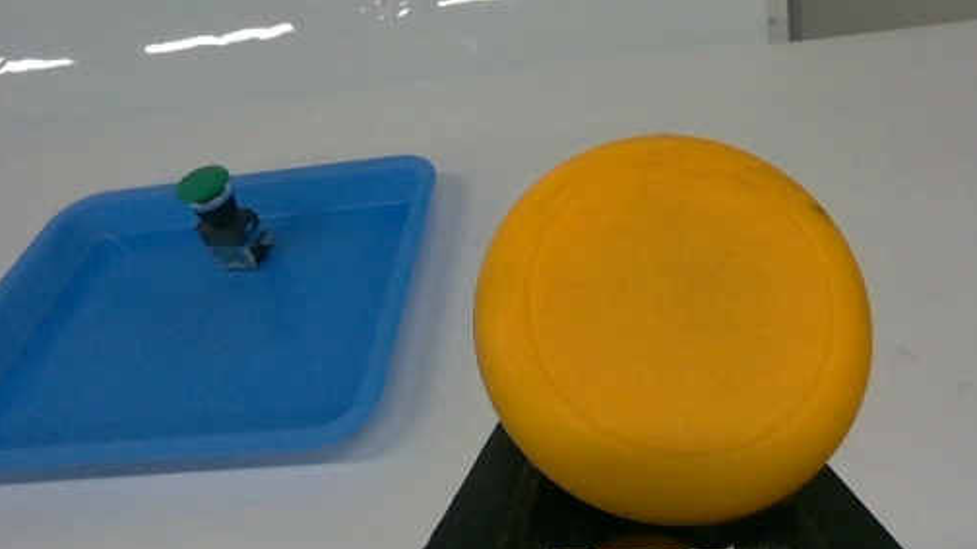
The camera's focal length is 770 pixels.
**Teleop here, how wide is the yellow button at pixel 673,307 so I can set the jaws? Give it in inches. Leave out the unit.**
1.4

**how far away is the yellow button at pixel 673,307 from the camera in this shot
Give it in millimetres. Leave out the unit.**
69

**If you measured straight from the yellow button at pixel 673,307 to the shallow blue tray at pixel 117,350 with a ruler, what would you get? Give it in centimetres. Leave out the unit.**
57.5

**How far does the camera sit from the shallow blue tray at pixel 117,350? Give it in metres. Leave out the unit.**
0.537

